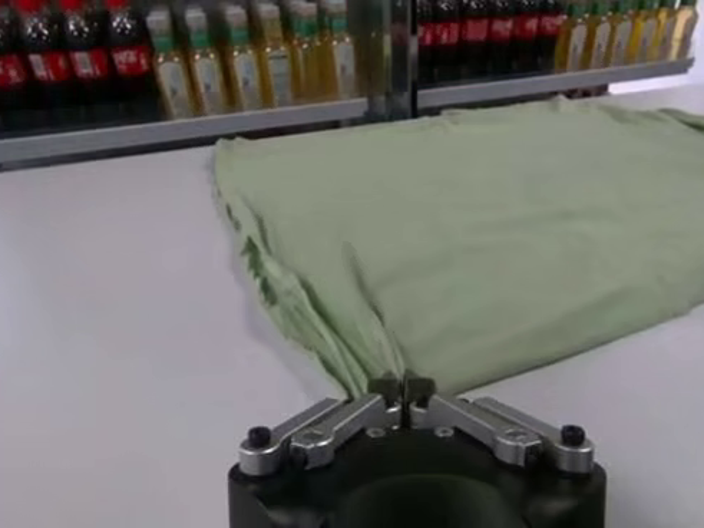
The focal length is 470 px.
**Which is further into the scene, the surface at (499, 81) or the surface at (440, 323)? Return JSON.**
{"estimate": "surface at (499, 81)"}

**From the camera, how far is the surface at (330, 66)? Give it in metres. Return JSON.**
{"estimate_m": 1.040}

**camera to the surface at (643, 446) distance pls
Give it in metres. Return JSON.**
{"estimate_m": 0.195}

**Depth estimate for the surface at (134, 491), please. Give it in metres. Return JSON.**
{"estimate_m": 0.199}

**For this photo, is the surface at (352, 144) or the surface at (316, 22) closer to the camera? Return JSON.**
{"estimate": "surface at (352, 144)"}

**Can you measure the surface at (643, 446) to the surface at (499, 81)? Give it in metres. Return JSON.**
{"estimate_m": 1.112}

**Next, the distance between the surface at (134, 491) and the surface at (316, 22). Give it in metres. Return JSON.**
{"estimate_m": 1.006}

